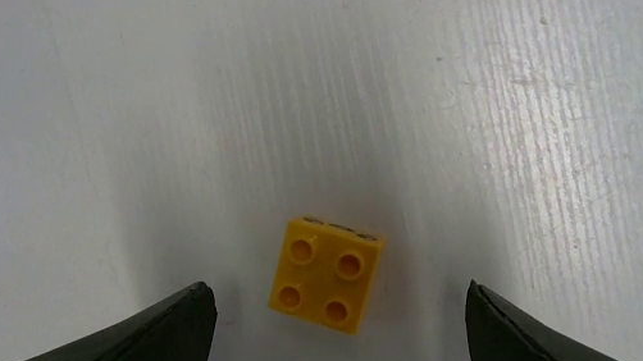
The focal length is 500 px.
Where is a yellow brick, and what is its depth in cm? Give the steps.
Position in the image: (327, 265)
Edges: (280, 260), (370, 287)
Span in the image = √((370 − 280)² + (287 − 260)²) = 94 px
Actual span ≈ 3.1 cm
Distance = focal length × actual span ÷ span in the image = 500 × 3.1 ÷ 94 = 16.5 cm
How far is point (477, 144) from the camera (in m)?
0.17
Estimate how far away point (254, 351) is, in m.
0.19
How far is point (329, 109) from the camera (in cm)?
17.5
